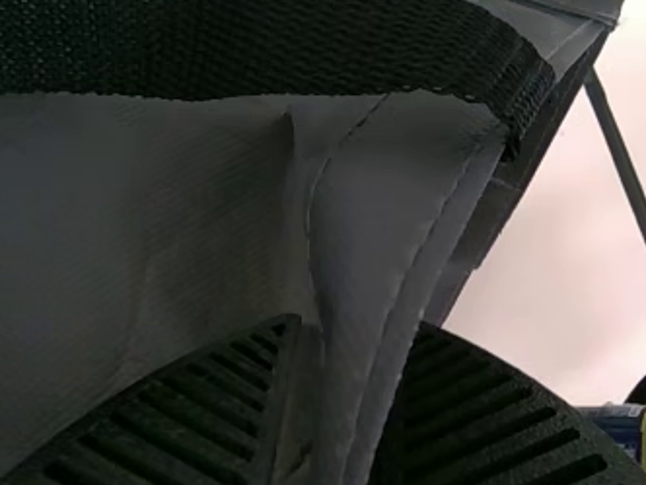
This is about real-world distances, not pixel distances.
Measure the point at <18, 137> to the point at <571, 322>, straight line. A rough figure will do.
0.35 m
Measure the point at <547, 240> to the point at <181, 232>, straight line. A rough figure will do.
0.28 m
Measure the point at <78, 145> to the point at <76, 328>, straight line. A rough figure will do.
0.07 m
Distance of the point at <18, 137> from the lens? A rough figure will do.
0.28 m
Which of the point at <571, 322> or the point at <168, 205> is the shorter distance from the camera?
The point at <168, 205>
